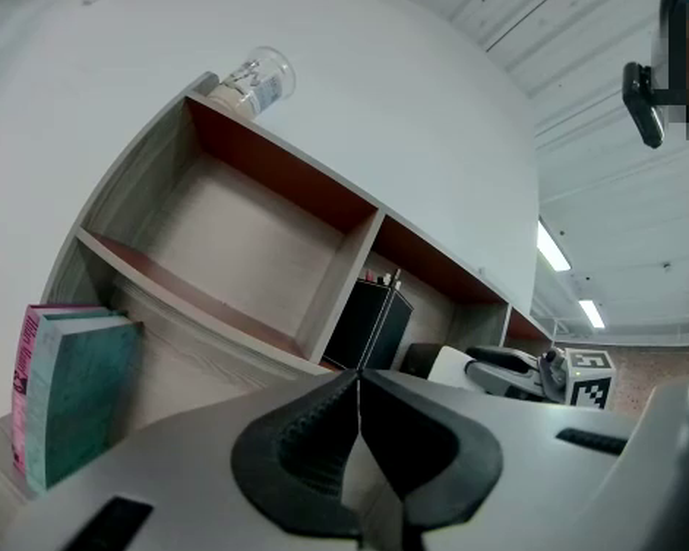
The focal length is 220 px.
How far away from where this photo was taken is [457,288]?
15.86 inches

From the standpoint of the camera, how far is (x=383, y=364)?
0.940ft

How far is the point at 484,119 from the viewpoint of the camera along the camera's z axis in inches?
25.01

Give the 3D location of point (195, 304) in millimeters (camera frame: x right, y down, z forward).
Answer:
(-156, 32, 208)

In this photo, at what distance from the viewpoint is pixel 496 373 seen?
0.228 meters

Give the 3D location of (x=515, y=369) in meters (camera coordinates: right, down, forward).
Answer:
(0.251, 0.143, 0.262)

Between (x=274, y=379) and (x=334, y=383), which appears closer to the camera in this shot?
(x=334, y=383)

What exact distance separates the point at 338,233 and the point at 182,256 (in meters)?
0.264

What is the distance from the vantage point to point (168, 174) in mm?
268

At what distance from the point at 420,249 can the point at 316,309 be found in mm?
182

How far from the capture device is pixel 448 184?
1.663ft

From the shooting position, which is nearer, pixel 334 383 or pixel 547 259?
pixel 334 383

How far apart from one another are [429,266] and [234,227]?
33.7 cm

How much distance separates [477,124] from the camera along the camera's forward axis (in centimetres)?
60.7

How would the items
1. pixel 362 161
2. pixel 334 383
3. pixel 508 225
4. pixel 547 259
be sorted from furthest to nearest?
pixel 547 259 → pixel 508 225 → pixel 362 161 → pixel 334 383

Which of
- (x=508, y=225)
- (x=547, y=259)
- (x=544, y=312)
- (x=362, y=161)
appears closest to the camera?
(x=362, y=161)

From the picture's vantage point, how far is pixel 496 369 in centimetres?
23.5

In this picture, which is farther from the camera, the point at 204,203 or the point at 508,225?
the point at 508,225

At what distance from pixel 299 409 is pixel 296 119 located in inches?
19.34

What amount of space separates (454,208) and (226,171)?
1.679ft

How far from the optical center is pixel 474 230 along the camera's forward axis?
52.4 cm

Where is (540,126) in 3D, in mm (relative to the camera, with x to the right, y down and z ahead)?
(1452, -1107, 1084)

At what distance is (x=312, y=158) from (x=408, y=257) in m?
0.230
